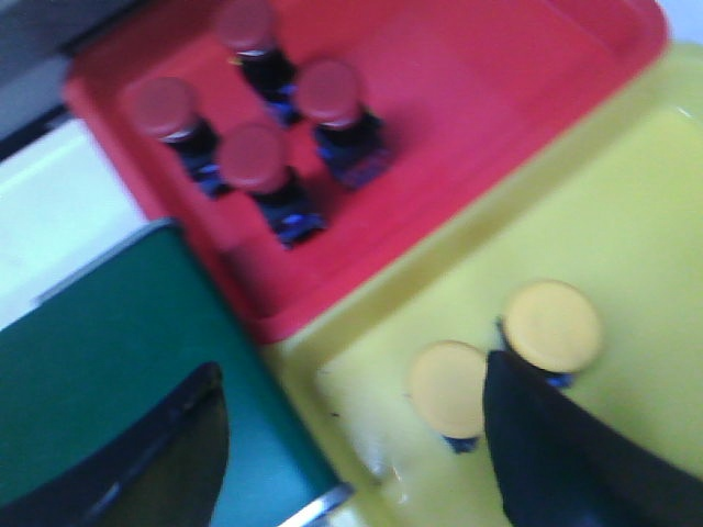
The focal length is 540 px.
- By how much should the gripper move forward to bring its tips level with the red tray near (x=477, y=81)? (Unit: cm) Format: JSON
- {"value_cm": 27.4}
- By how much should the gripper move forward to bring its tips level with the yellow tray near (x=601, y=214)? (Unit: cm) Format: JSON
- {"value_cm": 20.1}
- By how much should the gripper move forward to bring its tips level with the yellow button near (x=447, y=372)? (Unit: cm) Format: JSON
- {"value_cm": 9.3}
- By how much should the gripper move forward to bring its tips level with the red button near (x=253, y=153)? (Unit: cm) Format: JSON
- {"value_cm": 17.2}
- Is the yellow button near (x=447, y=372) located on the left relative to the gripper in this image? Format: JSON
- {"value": false}
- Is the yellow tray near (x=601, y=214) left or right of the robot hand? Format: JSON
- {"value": "right"}
